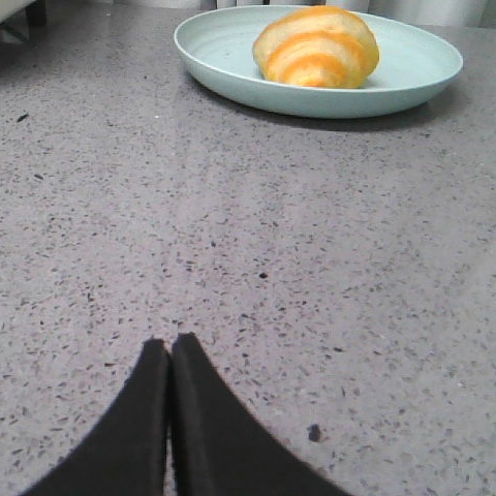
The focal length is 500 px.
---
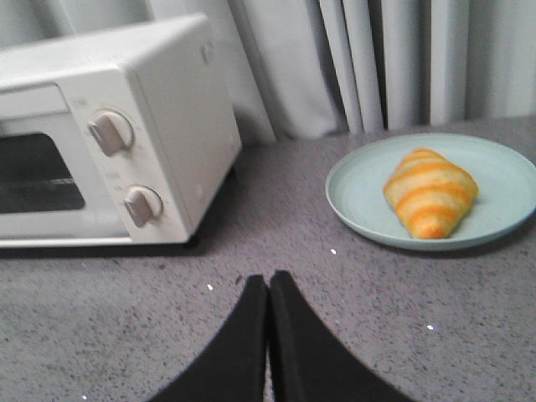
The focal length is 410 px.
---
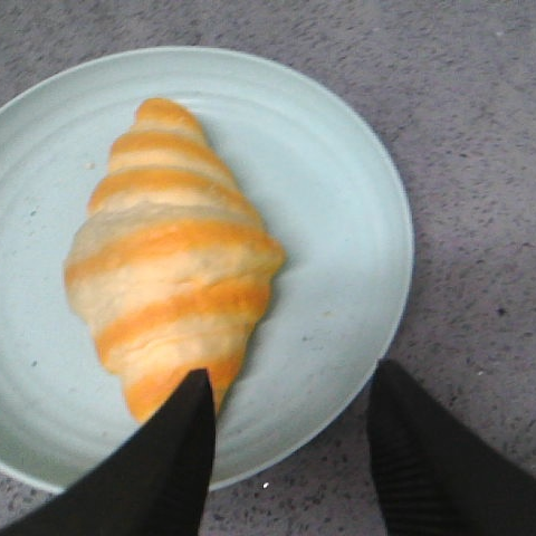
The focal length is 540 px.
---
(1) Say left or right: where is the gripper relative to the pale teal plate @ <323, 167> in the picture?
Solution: left
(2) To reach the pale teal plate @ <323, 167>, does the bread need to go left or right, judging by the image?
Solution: right
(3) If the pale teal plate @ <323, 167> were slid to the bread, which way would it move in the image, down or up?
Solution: down
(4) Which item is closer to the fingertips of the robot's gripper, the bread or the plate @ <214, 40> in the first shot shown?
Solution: bread
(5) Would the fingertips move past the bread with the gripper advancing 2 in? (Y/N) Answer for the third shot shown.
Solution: N.
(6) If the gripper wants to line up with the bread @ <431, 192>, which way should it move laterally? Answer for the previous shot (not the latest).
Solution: right
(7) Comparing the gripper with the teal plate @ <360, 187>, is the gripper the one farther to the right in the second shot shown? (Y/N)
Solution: N.
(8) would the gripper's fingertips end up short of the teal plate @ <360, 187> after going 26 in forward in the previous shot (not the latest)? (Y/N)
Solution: N.
